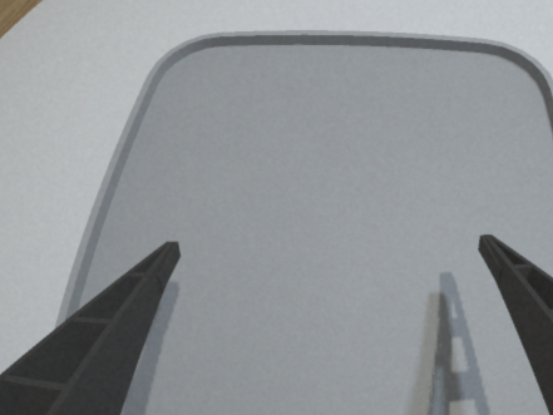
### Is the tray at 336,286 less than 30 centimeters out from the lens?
Yes.

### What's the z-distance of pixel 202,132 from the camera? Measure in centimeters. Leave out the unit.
23.4

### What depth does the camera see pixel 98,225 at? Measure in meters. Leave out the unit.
0.210

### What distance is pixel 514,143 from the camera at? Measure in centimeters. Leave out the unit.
20.3

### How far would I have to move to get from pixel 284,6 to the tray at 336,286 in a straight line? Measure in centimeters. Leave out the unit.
19.7

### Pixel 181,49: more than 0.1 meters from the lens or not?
Yes.

